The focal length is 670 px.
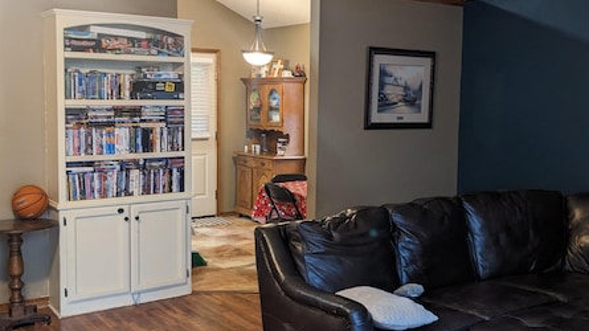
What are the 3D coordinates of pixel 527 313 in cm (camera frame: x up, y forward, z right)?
(-76, 345, 120)

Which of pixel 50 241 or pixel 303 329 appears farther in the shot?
pixel 50 241

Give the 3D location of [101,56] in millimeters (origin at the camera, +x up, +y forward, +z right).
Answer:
(793, 4920, -1401)

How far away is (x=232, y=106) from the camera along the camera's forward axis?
8.76m

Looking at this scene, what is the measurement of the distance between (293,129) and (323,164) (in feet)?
10.5

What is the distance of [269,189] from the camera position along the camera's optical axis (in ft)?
20.1

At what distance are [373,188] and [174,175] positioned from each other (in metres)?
1.56

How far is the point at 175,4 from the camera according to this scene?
5404 millimetres

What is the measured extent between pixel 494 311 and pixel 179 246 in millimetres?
2634

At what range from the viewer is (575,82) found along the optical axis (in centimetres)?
481

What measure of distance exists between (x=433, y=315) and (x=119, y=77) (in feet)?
9.73

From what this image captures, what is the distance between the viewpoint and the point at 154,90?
5.16 metres

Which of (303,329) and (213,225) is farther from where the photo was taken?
(213,225)

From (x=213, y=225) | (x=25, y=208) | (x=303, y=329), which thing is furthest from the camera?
(x=213, y=225)

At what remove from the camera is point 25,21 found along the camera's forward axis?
16.1 feet

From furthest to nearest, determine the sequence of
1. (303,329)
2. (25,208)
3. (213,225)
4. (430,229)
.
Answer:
(213,225) > (25,208) > (430,229) > (303,329)

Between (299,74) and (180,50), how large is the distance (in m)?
3.03

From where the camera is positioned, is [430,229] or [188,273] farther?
[188,273]

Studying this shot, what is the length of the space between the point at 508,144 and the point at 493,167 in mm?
248

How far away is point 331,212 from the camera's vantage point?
5076mm

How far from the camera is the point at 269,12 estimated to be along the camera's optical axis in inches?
317

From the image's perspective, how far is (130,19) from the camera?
4940 mm

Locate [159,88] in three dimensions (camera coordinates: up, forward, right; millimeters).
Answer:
(594, 5182, -1033)
